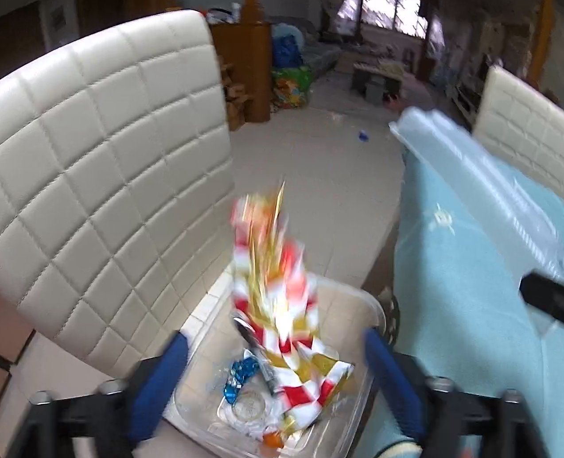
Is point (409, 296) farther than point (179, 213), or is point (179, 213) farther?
point (179, 213)

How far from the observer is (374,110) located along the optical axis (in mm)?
2576

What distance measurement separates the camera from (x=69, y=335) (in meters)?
0.220

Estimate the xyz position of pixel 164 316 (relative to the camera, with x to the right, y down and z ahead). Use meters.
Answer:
(-0.202, 0.146, 0.416)

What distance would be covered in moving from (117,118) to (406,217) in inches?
15.02

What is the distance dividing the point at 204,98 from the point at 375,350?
1.191 ft

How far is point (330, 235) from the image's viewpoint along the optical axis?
1296 mm

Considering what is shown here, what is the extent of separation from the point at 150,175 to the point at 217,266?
0.928ft

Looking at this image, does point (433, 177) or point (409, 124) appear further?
point (433, 177)

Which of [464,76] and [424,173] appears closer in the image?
[424,173]

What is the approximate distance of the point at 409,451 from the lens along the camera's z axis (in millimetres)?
121

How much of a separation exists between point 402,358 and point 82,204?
29.9cm

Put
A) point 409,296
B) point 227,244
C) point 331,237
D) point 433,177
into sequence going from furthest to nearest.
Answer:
point 331,237
point 227,244
point 433,177
point 409,296

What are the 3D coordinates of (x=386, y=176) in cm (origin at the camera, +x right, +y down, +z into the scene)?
(68.7, -36.3, 169.7)

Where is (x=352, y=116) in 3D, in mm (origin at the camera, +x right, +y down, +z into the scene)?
(667, -1088, 2388)

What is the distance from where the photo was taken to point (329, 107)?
2497 mm

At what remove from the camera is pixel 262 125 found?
83.36 inches

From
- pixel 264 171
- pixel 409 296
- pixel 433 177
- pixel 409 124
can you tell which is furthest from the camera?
pixel 264 171

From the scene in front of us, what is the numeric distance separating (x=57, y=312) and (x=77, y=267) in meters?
0.054

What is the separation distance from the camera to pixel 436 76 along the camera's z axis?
160.01 inches

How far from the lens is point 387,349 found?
91 mm

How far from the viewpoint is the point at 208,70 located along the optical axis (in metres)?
0.322

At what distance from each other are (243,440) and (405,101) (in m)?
3.741
